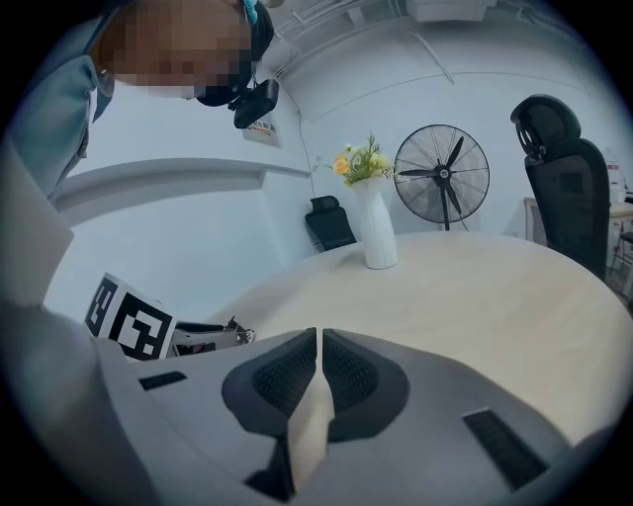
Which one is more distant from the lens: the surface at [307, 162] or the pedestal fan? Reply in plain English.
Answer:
Given the surface at [307, 162] and the pedestal fan, the farther one from the lens is the surface at [307, 162].
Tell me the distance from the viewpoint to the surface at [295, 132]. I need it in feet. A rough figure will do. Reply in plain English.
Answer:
The surface at [295, 132] sits 5 ft from the camera.
